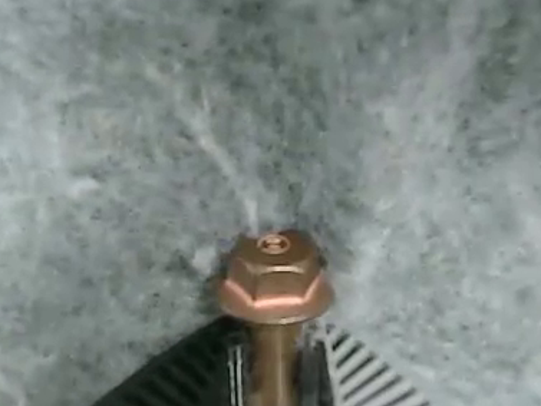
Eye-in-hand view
When you look at this picture and think about how far things are from the camera, which would you say is nearer, point (385,23) or point (157,293)?
=> Point (385,23)
How far is point (276,93) from where the picture was taken? (Unit: cm)
=> About 9.0 centimetres
What's the camera depth reading for point (46,43)? (Unit: cm)
=> About 9.1 centimetres
Depth reading at point (481,353)? (Unit: cm)
=> About 10.3 centimetres
What's the length of the vector from point (276,93) to point (200,121)? (Unit: cm)
=> About 1.2 centimetres
What's the camera depth reading for point (149,200)? (Unit: cm)
=> About 9.9 centimetres
How much distance separates the camera from point (200,121)? (Unit: cm)
=> About 9.3 centimetres
